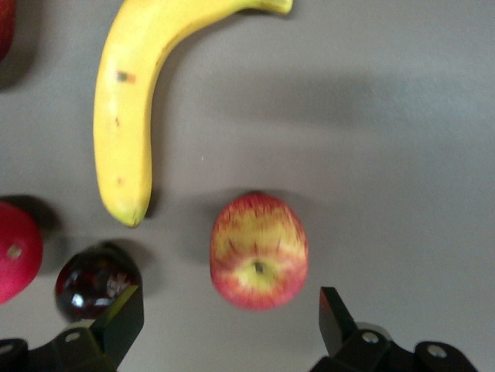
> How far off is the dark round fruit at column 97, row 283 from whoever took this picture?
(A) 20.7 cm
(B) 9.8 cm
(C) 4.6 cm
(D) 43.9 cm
A
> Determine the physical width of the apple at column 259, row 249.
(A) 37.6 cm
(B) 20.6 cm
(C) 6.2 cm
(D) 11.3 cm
C
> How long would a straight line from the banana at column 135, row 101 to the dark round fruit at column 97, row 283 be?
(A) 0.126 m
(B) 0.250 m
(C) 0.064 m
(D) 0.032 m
A
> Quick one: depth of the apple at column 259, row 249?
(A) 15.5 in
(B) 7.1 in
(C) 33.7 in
B
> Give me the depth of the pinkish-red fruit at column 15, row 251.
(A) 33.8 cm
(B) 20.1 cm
B
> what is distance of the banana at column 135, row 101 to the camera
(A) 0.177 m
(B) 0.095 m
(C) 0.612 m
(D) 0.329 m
A
